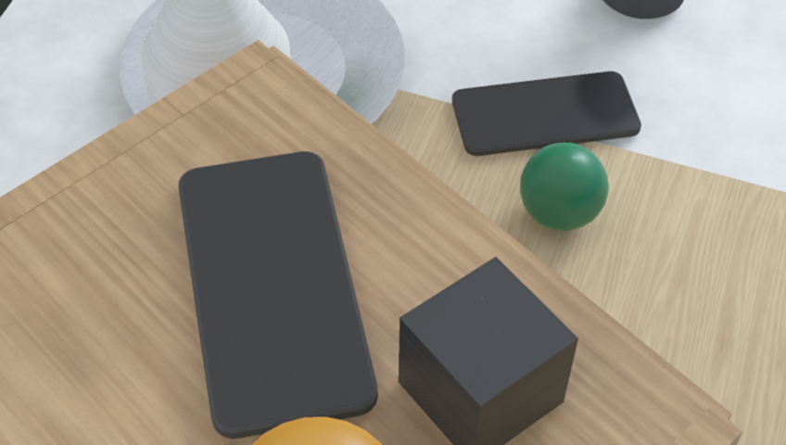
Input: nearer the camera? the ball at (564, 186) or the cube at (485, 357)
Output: cube
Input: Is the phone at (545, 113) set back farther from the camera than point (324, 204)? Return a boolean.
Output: True
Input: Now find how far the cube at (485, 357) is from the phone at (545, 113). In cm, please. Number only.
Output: 56.3
